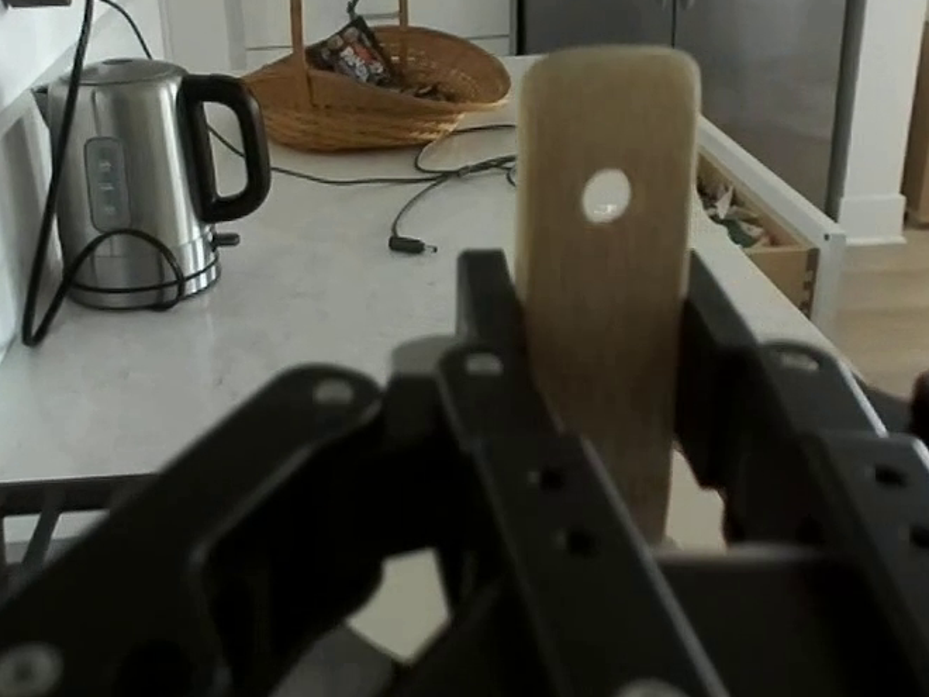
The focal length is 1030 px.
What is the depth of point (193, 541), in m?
0.095
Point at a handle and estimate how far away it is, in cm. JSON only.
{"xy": [605, 259], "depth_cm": 14.3}
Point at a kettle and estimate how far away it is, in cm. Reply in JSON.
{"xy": [134, 182], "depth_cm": 83.1}
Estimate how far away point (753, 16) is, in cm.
284.5
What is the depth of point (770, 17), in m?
2.849
